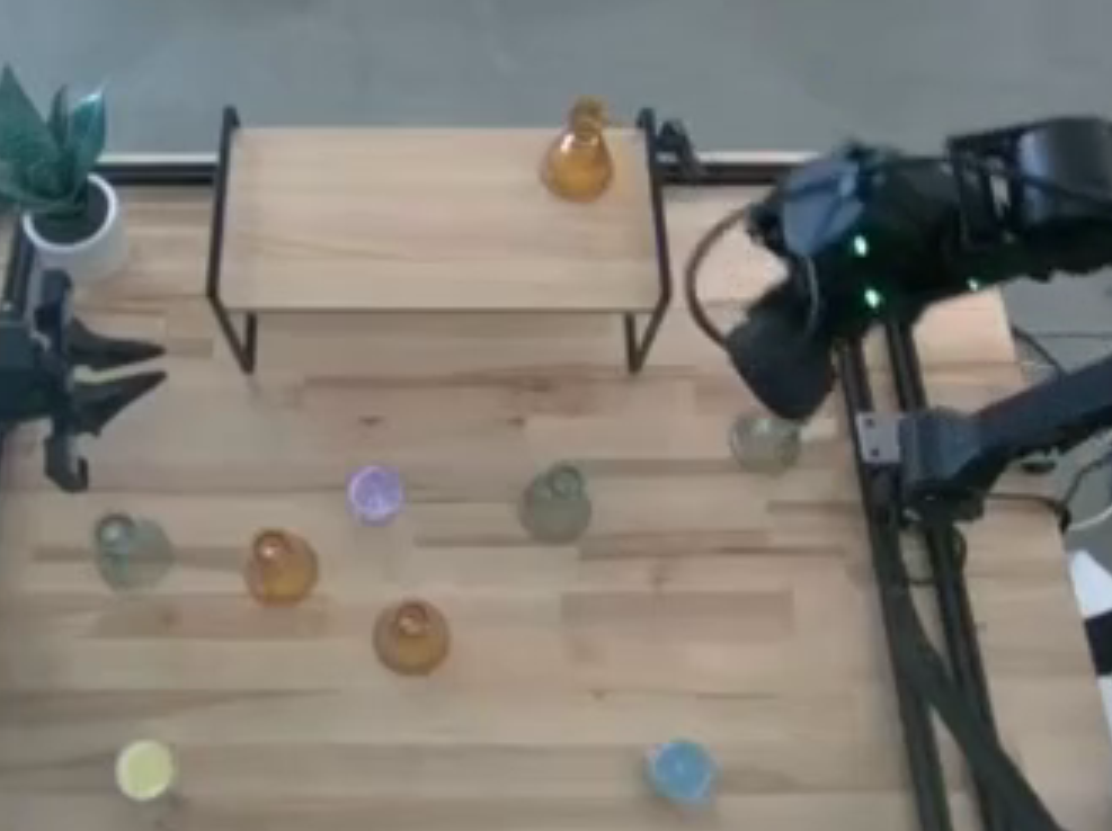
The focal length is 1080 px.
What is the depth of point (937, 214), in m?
0.577
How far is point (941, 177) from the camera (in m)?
0.572
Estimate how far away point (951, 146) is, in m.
0.591
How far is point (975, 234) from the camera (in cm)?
56.5
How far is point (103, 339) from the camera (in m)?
0.899
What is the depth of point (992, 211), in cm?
56.6
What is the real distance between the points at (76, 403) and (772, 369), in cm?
52.6
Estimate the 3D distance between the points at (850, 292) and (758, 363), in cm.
7.3
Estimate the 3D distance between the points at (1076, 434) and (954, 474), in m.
0.101
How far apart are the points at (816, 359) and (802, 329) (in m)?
0.020
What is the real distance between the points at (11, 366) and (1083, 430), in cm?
80.9
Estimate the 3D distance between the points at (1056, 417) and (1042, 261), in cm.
32.0
